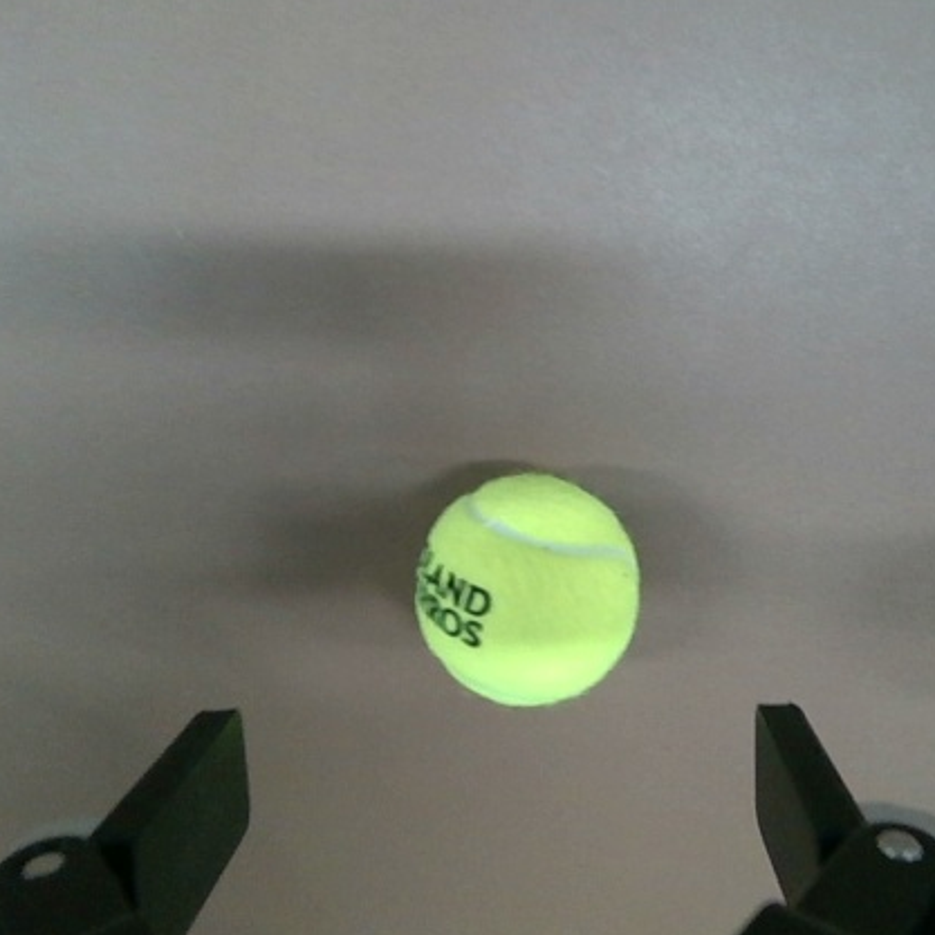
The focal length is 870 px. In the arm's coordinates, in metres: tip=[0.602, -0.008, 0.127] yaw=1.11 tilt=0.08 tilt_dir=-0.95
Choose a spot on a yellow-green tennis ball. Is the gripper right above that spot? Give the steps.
Yellow-green tennis ball: at (528, 588)
Spot straight below the gripper: (525, 583)
Error right in the image ≈ 0.000 m
Error up in the image ≈ -0.001 m
Image right, in the arm's axes = (cos(yaw), sin(yaw)) = (cos(1.11), sin(1.11)) = (0.445, 0.896)
Image up, in the arm's axes = (-sin(yaw), cos(yaw)) = (-0.896, 0.445)
Move = error right × image right + error up × image up = 0.000 × (0.445, 0.896) + (-0.001) × (-0.896, 0.445) = (0.001, 0.000) m
Goal = tip + move = (0.602, -0.008) + (0.001, 0.000) = (0.603, -0.008) m
Distance to move = √(0.001² + 0.000²) = 0.001 m
Lined up (within 0.02 m)? 0.001 < 0.02, so yes
